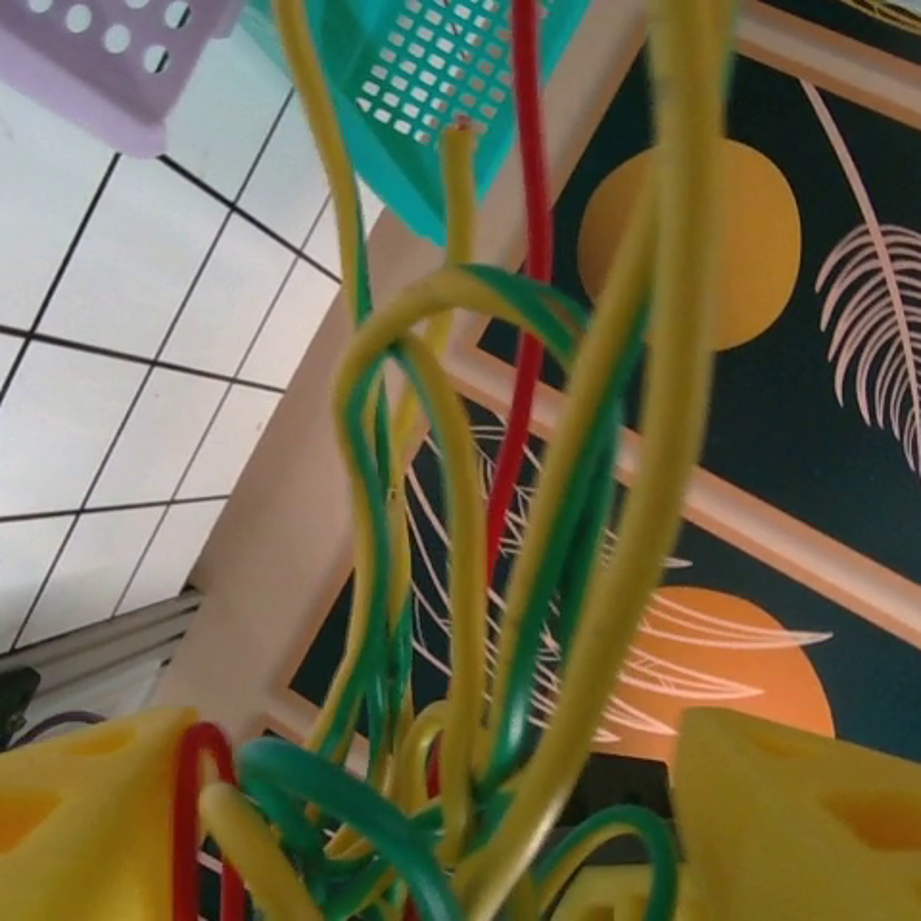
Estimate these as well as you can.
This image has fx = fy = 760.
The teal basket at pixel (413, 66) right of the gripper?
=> No
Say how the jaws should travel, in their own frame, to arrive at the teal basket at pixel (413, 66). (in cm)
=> Left: 1.3 centimeters, up: 8.5 centimeters and forward: 44.1 centimeters
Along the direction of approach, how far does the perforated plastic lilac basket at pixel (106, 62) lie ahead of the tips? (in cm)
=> 19.3 centimeters
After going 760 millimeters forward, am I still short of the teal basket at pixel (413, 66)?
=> No
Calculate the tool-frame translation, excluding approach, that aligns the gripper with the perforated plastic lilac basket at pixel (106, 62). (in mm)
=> Left: 102 millimeters and up: 80 millimeters
